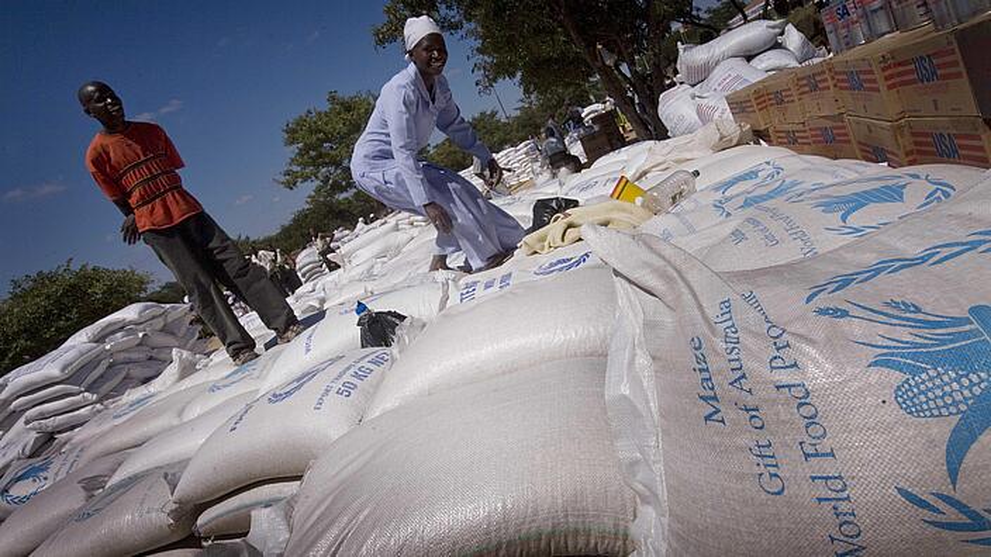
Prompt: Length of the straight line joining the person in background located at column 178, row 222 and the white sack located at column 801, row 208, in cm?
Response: about 294.1 cm

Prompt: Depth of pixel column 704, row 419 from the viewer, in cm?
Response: about 114.1 cm

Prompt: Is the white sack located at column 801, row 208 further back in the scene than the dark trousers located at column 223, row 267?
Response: no

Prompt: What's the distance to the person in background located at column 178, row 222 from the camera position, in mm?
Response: about 3269 mm

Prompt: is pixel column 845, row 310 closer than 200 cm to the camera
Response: yes

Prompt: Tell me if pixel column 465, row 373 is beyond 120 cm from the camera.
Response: yes

